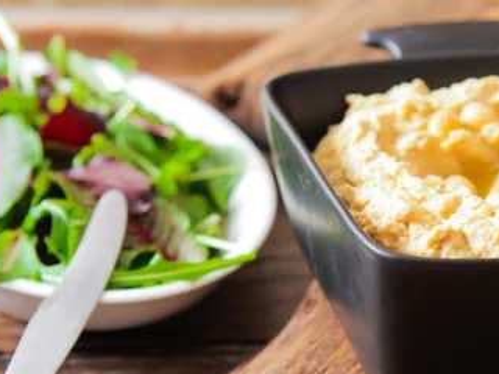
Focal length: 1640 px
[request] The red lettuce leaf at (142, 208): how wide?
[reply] 0.025 meters
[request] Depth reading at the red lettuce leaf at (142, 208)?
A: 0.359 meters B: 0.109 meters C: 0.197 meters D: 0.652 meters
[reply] D
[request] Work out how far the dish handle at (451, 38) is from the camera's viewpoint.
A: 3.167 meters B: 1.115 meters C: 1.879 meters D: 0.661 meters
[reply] D
